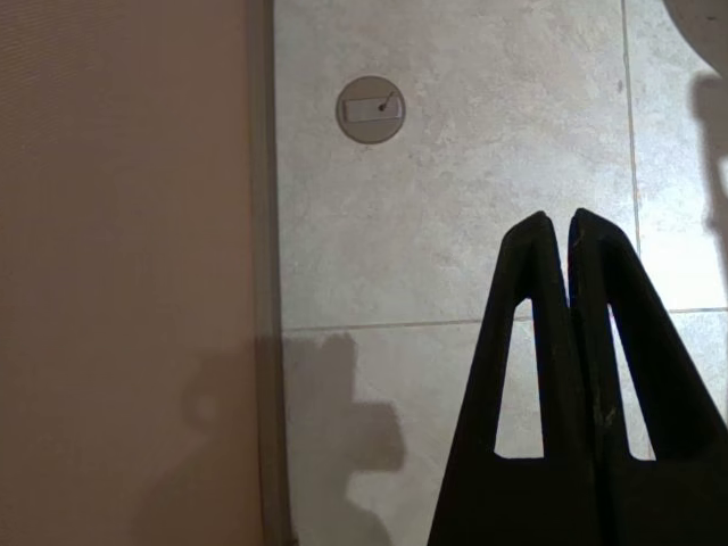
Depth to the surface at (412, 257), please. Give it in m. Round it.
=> The depth is 0.63 metres.
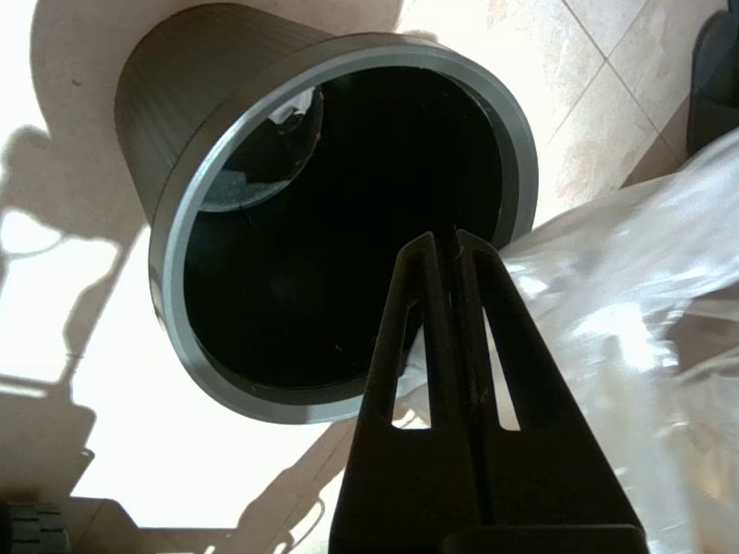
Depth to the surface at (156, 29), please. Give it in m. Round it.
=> The depth is 0.50 metres.
